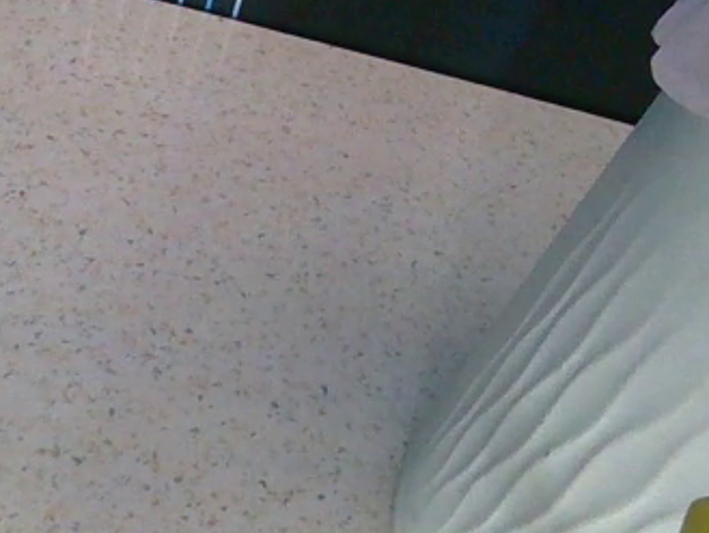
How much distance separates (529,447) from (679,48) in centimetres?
12.5

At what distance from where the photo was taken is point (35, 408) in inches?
13.16

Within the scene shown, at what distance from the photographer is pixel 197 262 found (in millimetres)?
411

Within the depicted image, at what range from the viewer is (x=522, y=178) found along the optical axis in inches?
21.45

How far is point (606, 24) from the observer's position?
57.0 centimetres

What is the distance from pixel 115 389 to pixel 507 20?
36.2cm

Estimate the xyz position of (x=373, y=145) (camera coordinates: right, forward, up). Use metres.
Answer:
(0.011, 0.513, 0.073)

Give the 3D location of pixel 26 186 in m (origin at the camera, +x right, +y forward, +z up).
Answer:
(-0.163, 0.400, 0.040)

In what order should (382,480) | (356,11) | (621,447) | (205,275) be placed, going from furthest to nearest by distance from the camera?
(356,11), (205,275), (382,480), (621,447)

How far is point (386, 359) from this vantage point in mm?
418

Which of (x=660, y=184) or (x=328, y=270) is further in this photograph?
(x=328, y=270)

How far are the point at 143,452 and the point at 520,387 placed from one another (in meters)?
0.158

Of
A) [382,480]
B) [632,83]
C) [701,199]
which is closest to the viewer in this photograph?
[701,199]

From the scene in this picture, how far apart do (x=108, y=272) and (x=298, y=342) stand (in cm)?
9.6

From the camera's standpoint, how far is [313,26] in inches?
21.93

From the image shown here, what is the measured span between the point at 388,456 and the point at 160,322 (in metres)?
0.120

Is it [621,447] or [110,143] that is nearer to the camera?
[621,447]

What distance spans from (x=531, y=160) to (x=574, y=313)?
32.5 centimetres

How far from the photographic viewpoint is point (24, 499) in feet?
1.022

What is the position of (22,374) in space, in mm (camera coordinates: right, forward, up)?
(-139, 341, -46)

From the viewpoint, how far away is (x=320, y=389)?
1.286 feet

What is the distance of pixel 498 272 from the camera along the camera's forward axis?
48.4 cm
